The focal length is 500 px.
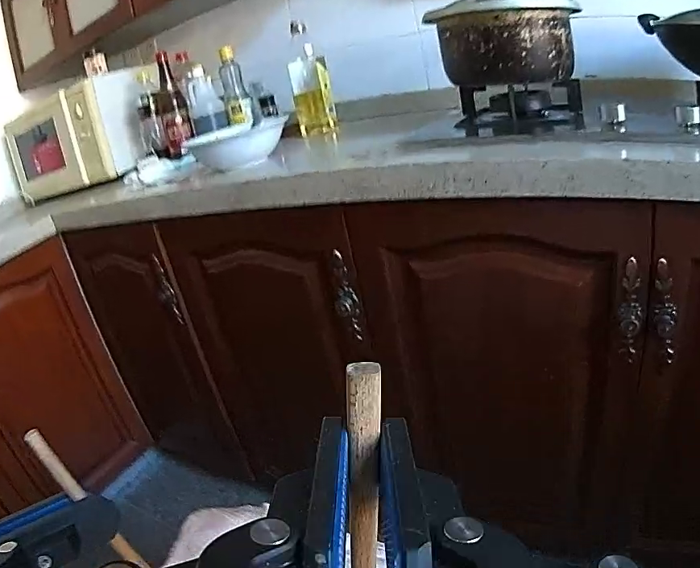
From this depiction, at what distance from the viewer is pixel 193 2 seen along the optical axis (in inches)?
40.92

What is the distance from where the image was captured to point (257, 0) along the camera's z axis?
1132 millimetres

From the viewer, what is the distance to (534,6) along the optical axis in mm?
574

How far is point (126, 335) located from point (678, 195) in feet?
3.602

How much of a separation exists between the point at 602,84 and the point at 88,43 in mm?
1252

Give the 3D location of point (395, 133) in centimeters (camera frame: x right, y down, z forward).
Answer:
(7.7, -25.5, 81.3)

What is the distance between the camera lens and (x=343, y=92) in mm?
1156

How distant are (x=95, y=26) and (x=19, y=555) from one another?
1324 mm

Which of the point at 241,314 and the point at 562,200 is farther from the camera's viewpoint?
the point at 241,314

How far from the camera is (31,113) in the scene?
1138 mm

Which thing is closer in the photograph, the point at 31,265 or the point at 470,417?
the point at 470,417

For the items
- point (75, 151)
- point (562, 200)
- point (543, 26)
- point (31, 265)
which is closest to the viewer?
point (562, 200)

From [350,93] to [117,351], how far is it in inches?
33.69

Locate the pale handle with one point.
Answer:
(50, 458)

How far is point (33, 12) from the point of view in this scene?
1120 millimetres

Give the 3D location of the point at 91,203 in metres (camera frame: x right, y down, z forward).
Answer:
(-0.544, -0.176, 0.942)

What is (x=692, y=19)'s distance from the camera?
49.5cm

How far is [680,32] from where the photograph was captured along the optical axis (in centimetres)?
52.8
